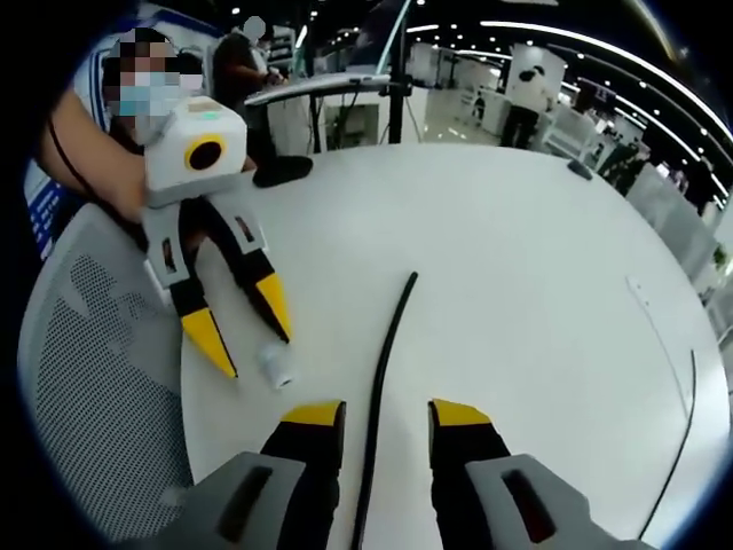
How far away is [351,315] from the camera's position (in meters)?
0.196

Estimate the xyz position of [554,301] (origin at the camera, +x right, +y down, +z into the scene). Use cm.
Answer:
(18.9, 1.9, 20.7)

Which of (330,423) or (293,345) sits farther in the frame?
(293,345)

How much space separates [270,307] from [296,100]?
58.24 inches

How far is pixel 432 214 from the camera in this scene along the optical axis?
285 mm

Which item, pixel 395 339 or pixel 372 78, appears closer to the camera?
pixel 395 339

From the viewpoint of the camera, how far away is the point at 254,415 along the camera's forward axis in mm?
141

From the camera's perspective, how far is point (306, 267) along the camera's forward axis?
227 millimetres

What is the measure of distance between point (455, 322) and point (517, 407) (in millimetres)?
89

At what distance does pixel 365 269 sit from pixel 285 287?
7.7cm

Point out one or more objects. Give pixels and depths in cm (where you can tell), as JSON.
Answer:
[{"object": "gland", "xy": [276, 367], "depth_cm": 16.6}, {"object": "cable", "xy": [391, 334]}]

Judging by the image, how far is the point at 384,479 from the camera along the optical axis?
119mm

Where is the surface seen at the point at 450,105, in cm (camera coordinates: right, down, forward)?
(142.3, -345.1, 359.8)

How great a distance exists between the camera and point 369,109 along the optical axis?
152.8 cm

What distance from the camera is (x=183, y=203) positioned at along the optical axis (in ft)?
0.415

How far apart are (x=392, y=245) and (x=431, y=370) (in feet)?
0.437

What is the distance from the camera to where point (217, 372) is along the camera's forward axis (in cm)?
15.7

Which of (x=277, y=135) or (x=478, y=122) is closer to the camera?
(x=277, y=135)
